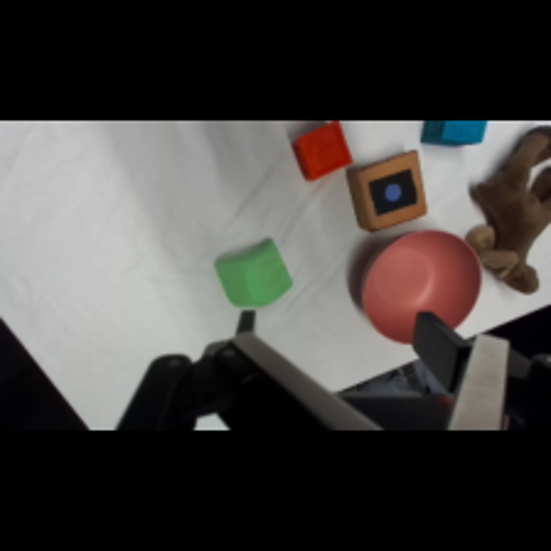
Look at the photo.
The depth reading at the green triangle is 16.6 inches.
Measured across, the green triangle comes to 4.0 inches.
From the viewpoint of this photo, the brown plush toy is 16.6 inches away.
